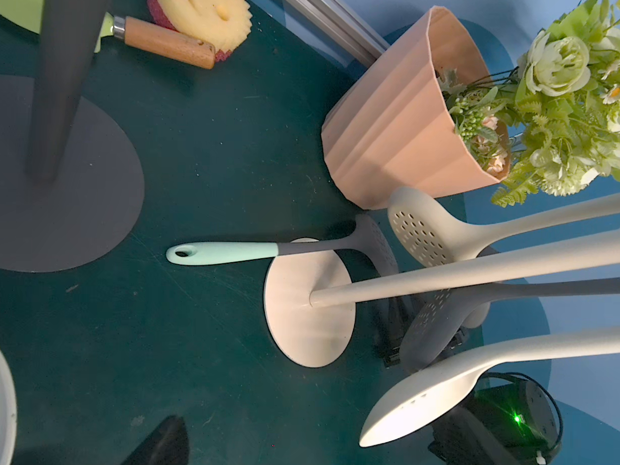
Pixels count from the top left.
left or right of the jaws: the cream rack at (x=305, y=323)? Left.
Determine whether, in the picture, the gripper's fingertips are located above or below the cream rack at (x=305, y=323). Below.
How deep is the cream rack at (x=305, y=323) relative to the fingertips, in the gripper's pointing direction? Roughly 22.9 centimeters.
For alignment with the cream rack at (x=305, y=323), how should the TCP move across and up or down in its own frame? Left: 1.2 centimeters / down: 17.1 centimeters.
